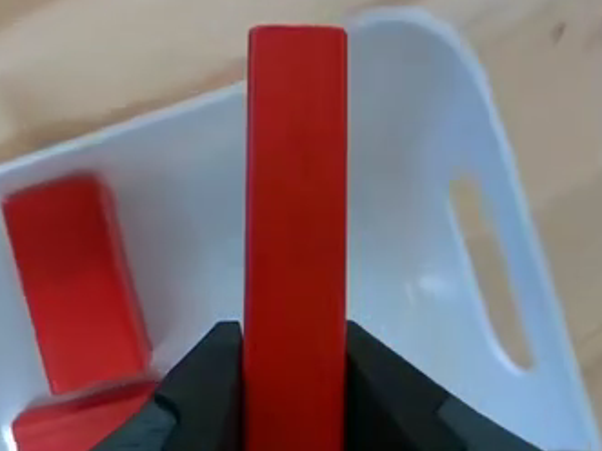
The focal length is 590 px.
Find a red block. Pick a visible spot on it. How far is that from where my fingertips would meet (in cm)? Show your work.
Where the fingertips would meet: at (286, 354), depth ≈ 11.0 cm
Red block: at (297, 57), depth ≈ 8.5 cm
Ahead = object depth − fingertip depth = 8.5 − 11.0 = -2.5 cm
Right of the fingertips ≈ -0.1 cm
Down from the fingertips ≈ -4.7 cm
Total distance = √(ahead² + right² + down²) = √((-2.5)² + (-0.1)² + (-4.7)²) = 5.3 cm
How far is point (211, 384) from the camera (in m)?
0.079
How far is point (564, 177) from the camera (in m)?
0.220
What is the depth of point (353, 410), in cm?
8.1
